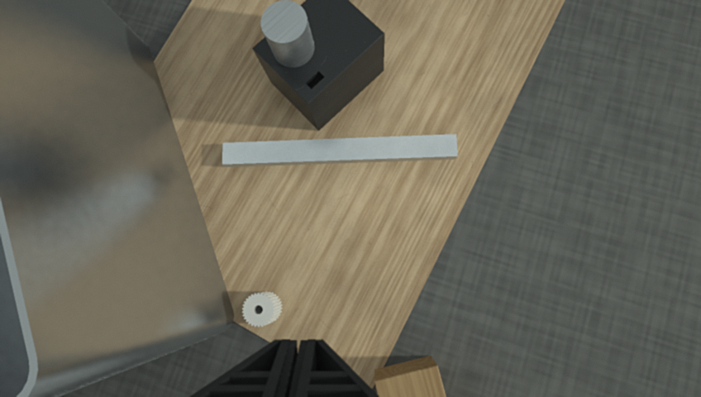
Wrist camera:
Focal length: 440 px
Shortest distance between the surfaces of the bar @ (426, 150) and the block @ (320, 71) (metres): 0.010
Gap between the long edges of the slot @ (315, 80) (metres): 0.006
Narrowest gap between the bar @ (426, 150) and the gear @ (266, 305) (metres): 0.094
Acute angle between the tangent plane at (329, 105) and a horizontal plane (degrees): 90
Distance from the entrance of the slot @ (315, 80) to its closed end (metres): 0.007
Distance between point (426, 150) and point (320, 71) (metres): 0.095
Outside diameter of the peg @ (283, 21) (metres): 0.028
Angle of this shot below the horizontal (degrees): 79
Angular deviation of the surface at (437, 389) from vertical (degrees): 90
